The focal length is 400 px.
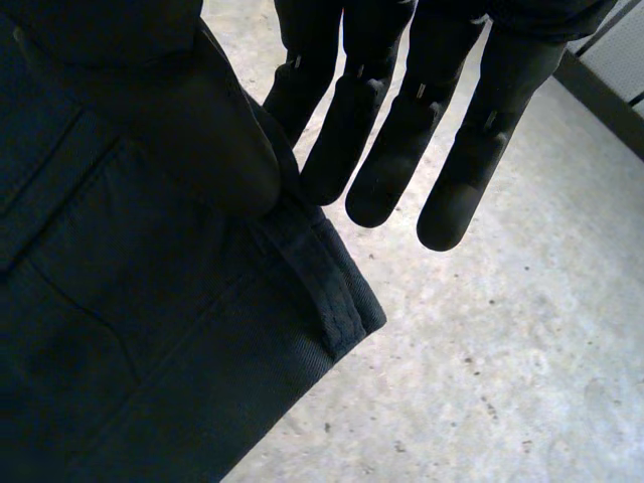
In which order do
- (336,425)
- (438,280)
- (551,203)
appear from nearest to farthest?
(336,425) < (438,280) < (551,203)

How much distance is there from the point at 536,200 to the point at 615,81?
1.697ft

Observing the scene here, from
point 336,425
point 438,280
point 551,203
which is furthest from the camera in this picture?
point 551,203

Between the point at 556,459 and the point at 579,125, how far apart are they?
888 mm

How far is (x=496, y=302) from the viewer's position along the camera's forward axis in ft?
2.34

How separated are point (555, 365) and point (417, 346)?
28.0 cm

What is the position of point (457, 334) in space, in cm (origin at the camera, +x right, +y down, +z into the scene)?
(22.9, 15.9, 65.4)

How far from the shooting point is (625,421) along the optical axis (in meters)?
0.69

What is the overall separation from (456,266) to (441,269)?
3.6cm

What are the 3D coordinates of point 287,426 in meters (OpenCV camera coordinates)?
(-0.040, 0.241, 0.507)

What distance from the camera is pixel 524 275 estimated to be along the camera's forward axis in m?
0.77

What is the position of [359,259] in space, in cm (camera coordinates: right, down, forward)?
(6.8, 3.4, 65.7)

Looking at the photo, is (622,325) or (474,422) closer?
(474,422)

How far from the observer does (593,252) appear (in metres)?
0.87

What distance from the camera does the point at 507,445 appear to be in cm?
59.5

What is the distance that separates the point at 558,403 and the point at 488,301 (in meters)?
0.20

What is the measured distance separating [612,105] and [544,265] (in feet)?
2.08

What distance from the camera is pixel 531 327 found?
0.71 metres

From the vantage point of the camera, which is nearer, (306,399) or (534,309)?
(306,399)

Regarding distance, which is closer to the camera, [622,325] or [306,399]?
[306,399]

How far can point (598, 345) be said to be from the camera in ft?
2.45

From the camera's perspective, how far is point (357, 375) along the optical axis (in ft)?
1.86

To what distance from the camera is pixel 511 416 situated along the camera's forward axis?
24.38 inches
